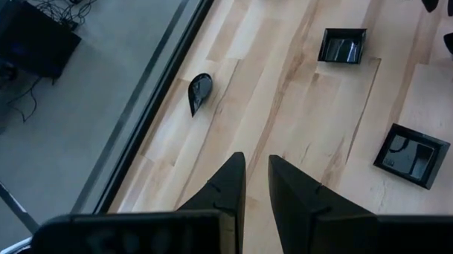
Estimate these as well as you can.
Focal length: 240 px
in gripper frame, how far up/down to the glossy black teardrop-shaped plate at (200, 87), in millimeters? The TCP, moving up or down in the tool frame to center on the glossy black teardrop-shaped plate at (200, 87), needs to go 38 millimetres down.
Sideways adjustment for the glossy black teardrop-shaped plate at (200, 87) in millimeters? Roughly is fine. To be in line with the glossy black teardrop-shaped plate at (200, 87), the fingertips should slide 80 millimetres left.
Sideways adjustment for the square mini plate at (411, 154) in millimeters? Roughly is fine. To be in line with the square mini plate at (411, 154), the fingertips should slide 206 millimetres right.
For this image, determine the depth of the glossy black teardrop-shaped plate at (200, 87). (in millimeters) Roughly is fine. In camera coordinates, the glossy black teardrop-shaped plate at (200, 87) has a depth of 457 millimetres.
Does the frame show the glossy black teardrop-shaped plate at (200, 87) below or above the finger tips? The glossy black teardrop-shaped plate at (200, 87) appears above the finger tips in the frame.
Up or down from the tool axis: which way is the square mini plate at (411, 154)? For pointing at the square mini plate at (411, 154), the required vertical shift in the gripper's own frame is down.
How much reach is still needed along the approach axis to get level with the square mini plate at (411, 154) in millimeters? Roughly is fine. Along the gripper's pointing direction, the square mini plate at (411, 154) lies ahead of the fingertips by 168 millimetres.
